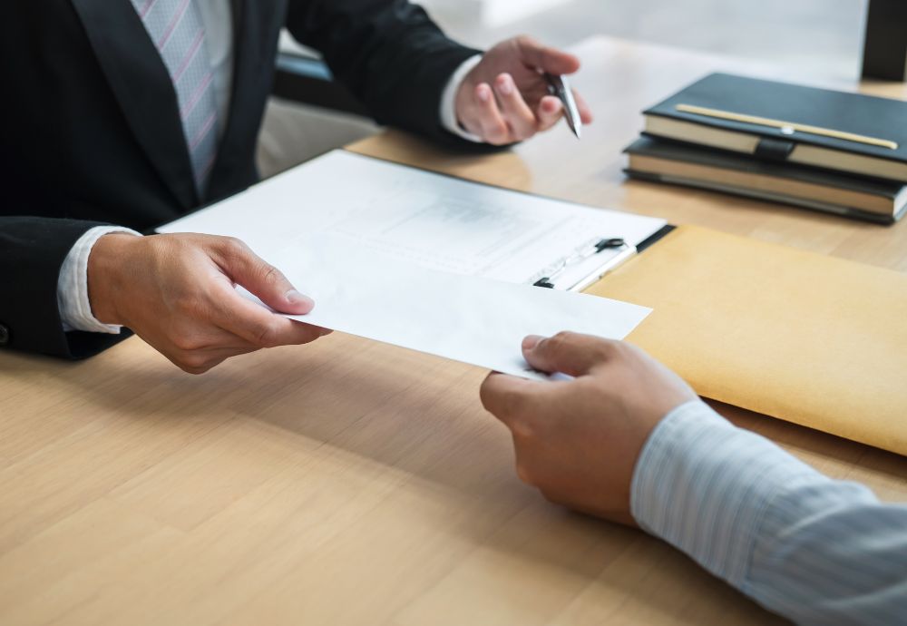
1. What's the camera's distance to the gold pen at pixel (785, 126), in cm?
89.0 cm
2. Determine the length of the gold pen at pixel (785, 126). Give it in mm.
130 mm
